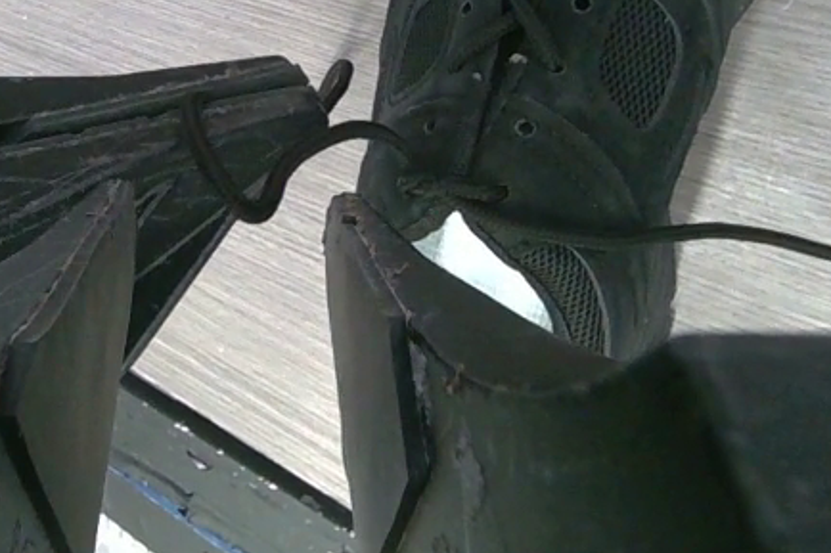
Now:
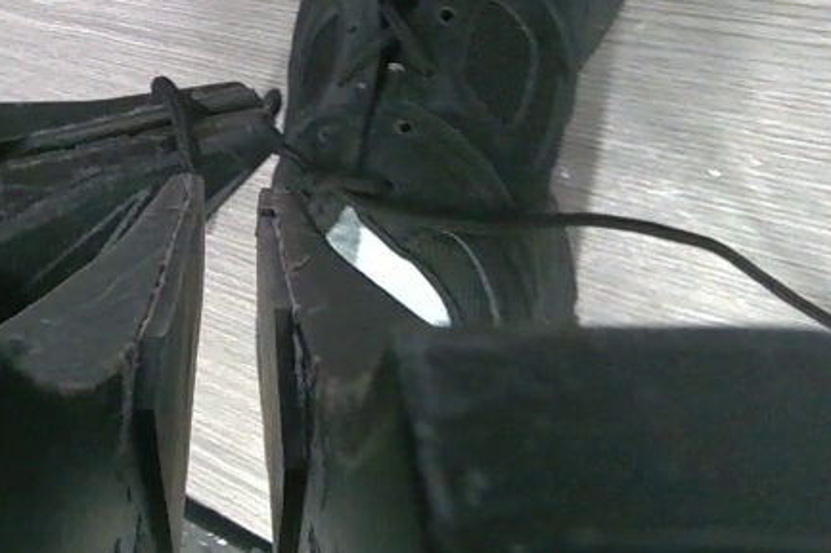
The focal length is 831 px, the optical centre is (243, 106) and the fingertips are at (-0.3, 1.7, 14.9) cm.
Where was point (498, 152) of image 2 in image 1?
[628, 158]
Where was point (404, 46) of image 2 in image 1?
[530, 35]
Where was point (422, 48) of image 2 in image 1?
[550, 39]
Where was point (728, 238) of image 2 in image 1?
out of view
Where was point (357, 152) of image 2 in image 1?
[469, 152]
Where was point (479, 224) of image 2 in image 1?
[601, 239]
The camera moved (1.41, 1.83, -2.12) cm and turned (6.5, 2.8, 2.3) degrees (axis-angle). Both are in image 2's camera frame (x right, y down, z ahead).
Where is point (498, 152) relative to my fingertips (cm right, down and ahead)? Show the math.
Match in image 1: (628, 158)
Lens distortion: small
With the camera's turn undone = (628, 158) rotated by (-6.5, -2.8, -2.3) degrees = (588, 237)
Parallax in x = 588 - 498 = 90 px
Pixels from centre = 588 - 243 = 345 px
Depth = (focal length × move right - pixels from centre × move ahead) / parallax = (831 × 1.41 - 345 × (-2.12)) / 90 = (1171.71 - (-731.4)) / 90 = 1903.11 / 90 = 21.1 cm
Right of the camera = (x - centre x) × depth / focal length = (498 - 243) × 21.1 / 831 = 6.5 cm
Down from the camera = (y - centre y) × depth / focal length = (152 - 106) × 21.1 / 831 = 1.2 cm
Offset = (right, down, depth) - fingertips = (6.5, 1.2, 21.1) - (-0.3, 1.7, 14.9) = (6.8, -0.5, 6.2) cm
Is that point where the fingertips would close? no
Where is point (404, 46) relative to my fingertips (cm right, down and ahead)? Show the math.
Match in image 1: (530, 35)
Lens distortion: small
With the camera's turn undone = (530, 35) rotated by (-6.5, -2.8, -2.3) degrees = (483, 119)
Parallax in x = 483 - 404 = 79 px
Pixels from centre = 483 - 243 = 240 px
Depth = (focal length × move right - pixels from centre × move ahead) / parallax = (831 × 1.41 - 240 × (-2.12)) / 79 = (1171.71 - (-508.8)) / 79 = 1680.51 / 79 = 21.3 cm
Right of the camera = (x - centre x) × depth / focal length = (404 - 243) × 21.3 / 831 = 4.1 cm
Down from the camera = (y - centre y) × depth / focal length = (46 - 106) × 21.3 / 831 = -1.5 cm
Offset = (right, down, depth) - fingertips = (4.1, -1.5, 21.3) - (-0.3, 1.7, 14.9) = (4.4, -3.2, 6.4) cm
Is that point where the fingertips would close? no
